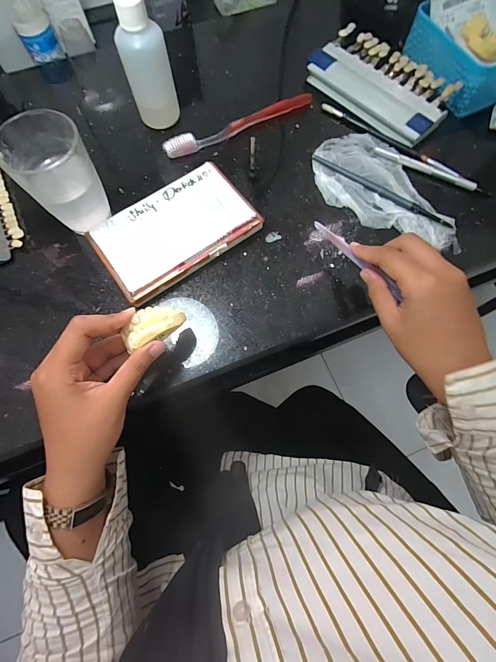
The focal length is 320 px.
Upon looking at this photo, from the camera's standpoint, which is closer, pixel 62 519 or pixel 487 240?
pixel 62 519

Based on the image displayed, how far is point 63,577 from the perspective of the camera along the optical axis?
235 mm

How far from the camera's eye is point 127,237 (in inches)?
12.15

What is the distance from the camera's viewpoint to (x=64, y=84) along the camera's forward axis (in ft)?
1.504

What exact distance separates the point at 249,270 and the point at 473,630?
0.281m

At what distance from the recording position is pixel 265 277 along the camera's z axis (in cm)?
31.6

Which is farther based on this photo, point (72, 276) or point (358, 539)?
point (72, 276)

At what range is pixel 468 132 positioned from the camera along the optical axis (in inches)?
14.97

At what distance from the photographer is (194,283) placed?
31.5 cm

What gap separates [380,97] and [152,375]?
40.5 cm

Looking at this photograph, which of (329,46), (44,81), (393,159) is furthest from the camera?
(44,81)

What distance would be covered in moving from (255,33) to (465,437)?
65.3 centimetres

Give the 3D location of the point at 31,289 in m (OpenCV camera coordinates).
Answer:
(-0.213, -0.041, 0.313)

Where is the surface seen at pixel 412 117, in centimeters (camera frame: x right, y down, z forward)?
(18.4, -23.9, 35.5)

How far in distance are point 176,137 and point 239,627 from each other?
17.21 inches

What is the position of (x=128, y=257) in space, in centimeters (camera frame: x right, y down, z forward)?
(-11.3, -7.0, 30.0)

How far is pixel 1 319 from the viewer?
11.88 inches

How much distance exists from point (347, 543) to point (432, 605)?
0.056 m

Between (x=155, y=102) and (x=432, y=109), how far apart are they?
310 millimetres

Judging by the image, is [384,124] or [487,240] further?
[384,124]

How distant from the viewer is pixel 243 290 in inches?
12.27

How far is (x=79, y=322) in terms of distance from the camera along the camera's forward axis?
220 millimetres

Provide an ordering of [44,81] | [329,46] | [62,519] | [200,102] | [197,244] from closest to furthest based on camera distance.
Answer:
[62,519] → [197,244] → [329,46] → [44,81] → [200,102]
